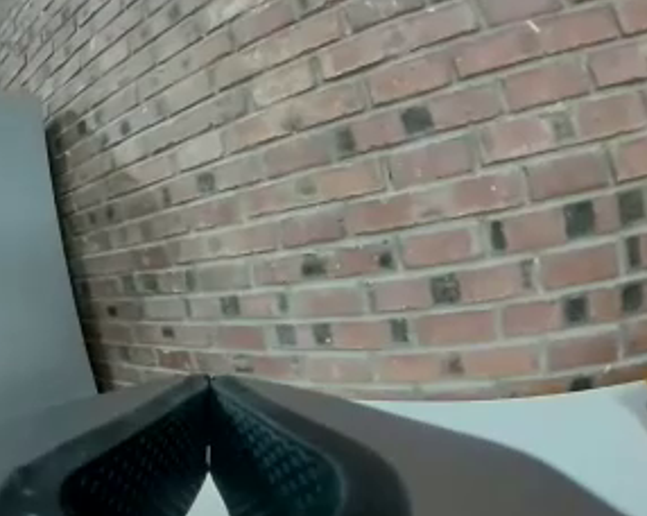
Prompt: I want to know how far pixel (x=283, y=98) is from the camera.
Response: about 50.7 cm

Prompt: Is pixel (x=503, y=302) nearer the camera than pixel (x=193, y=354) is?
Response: yes

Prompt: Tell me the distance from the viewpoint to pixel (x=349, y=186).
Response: about 51.2 cm

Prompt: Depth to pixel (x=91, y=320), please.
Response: about 77.6 cm

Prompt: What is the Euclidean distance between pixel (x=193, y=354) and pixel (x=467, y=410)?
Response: about 50.6 cm

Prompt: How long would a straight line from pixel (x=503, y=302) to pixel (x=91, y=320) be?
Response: about 91.2 cm

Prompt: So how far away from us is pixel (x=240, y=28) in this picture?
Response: about 49.6 cm

